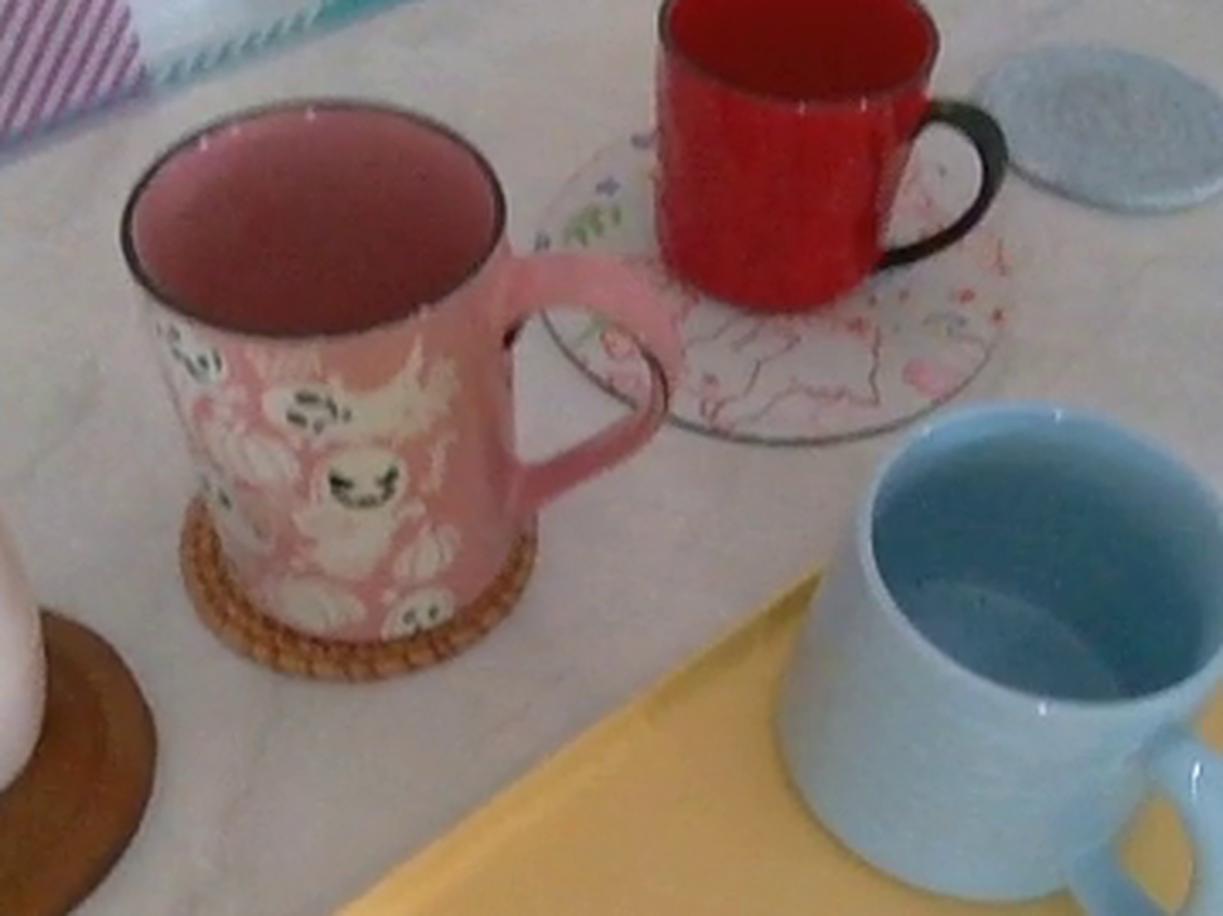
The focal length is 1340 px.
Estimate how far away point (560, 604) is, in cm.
39.8
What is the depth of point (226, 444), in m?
0.316
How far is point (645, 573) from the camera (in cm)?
40.6
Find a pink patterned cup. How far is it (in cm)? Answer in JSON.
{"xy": [342, 372], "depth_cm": 29.1}
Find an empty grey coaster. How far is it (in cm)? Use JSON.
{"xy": [1105, 127], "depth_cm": 53.8}
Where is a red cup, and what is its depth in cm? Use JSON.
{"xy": [798, 127], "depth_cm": 40.3}
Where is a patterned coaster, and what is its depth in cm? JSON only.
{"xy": [832, 355], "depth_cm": 46.0}
